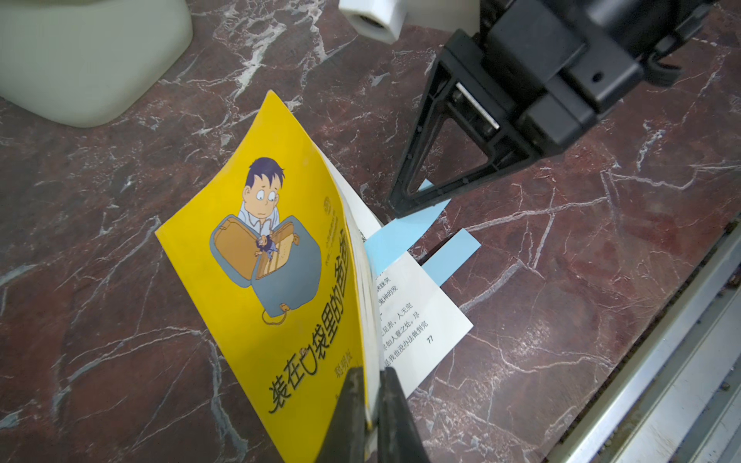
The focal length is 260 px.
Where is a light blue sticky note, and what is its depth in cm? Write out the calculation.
Location: (446, 261)
Edges: (430, 276), (471, 235)
Apparent size = sqrt((471 - 430)^2 + (276 - 235)^2) = 58 px
Actual size ≈ 4.8 cm
Depth = focal length * actual size / apparent size = 260 * 4.8 / 58 = 21.5 cm
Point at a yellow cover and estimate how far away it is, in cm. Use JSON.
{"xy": [274, 291], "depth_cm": 18.4}
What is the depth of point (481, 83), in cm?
11.8
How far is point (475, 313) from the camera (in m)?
0.20
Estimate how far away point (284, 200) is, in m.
0.19
